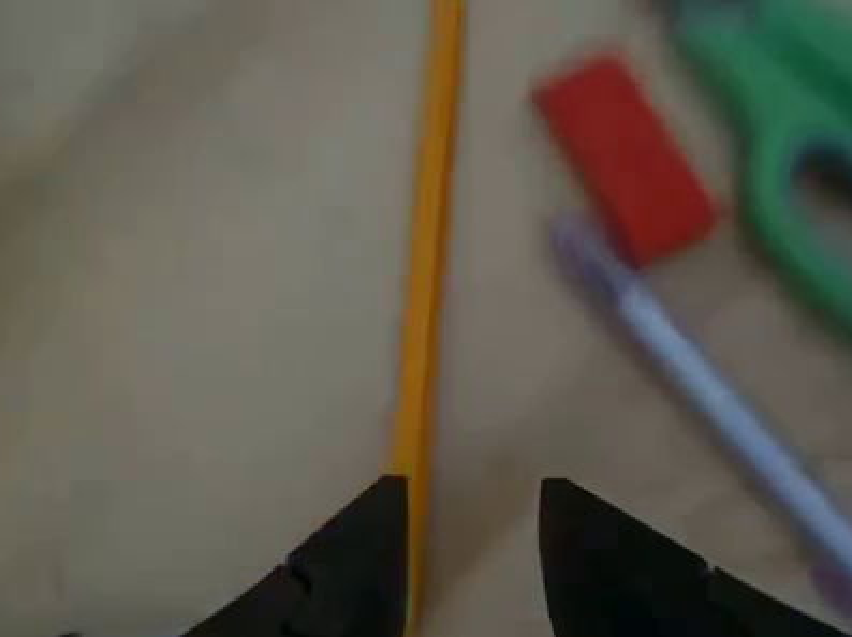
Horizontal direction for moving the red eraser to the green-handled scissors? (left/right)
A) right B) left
A) right
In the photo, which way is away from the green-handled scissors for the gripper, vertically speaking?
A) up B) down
B) down
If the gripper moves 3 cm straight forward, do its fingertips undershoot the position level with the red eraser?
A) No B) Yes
B) Yes
